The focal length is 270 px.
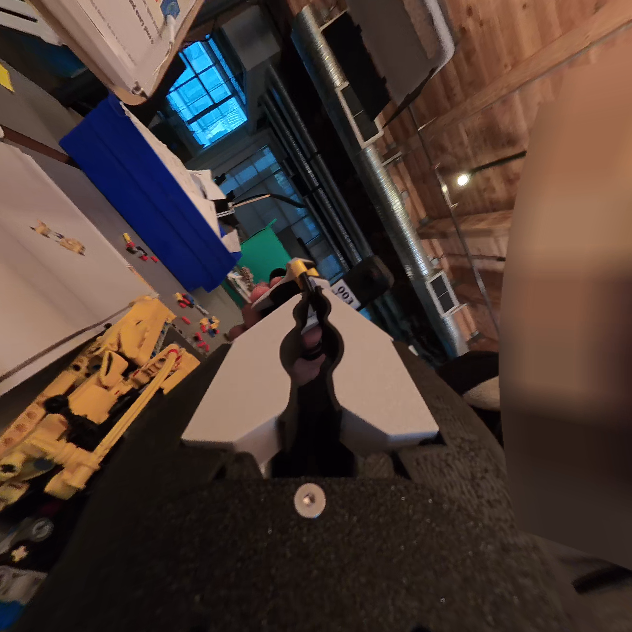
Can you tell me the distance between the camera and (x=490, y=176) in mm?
3021

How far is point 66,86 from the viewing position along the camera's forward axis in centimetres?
49.5

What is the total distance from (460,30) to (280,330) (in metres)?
3.71

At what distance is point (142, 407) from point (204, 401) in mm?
73

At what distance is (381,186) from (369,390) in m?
4.00

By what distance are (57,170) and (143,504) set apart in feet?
1.46

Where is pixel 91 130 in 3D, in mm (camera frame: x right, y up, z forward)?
(-316, 261, 373)

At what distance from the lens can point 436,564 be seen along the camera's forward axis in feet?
0.14

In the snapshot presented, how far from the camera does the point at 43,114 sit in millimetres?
388

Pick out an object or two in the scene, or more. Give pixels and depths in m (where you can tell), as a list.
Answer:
- half-built yellow car [95,396]: 0.128 m
- thin black pin [307,285]
- timber ceiling [513,68]

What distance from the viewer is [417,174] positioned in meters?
4.03

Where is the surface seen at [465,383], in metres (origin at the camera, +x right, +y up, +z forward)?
(0.238, -0.108, 0.422)

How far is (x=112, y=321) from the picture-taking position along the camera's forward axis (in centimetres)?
23.0

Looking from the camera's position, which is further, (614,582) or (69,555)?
(614,582)

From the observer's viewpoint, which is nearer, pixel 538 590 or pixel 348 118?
pixel 538 590

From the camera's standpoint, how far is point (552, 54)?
1710 mm

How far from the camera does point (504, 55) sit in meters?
2.24

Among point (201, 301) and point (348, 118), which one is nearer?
point (201, 301)
